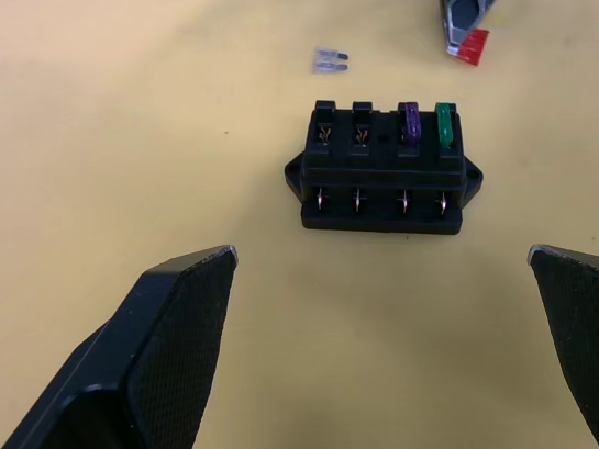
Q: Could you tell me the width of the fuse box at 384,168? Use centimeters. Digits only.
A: 4.9
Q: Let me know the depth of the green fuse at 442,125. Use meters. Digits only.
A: 0.162
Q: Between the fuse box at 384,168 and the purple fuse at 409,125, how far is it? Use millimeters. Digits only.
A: 18
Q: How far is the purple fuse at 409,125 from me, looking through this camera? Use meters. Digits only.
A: 0.161
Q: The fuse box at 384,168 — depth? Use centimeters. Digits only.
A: 16.1
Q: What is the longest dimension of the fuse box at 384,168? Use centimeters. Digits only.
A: 8.2
